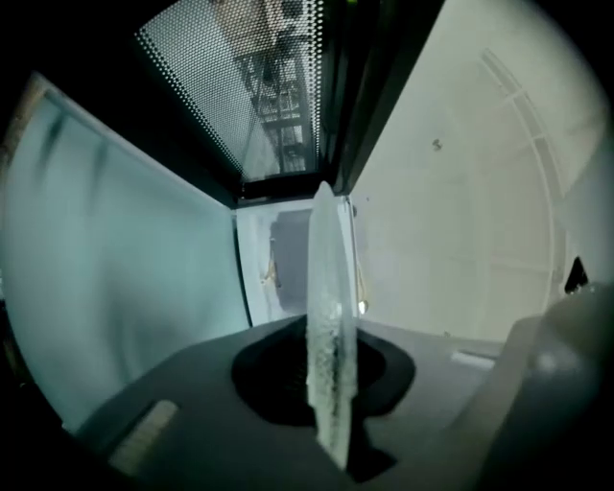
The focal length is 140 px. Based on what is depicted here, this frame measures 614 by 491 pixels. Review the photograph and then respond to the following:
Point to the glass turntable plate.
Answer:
[331, 327]

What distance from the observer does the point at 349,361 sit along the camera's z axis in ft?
0.23
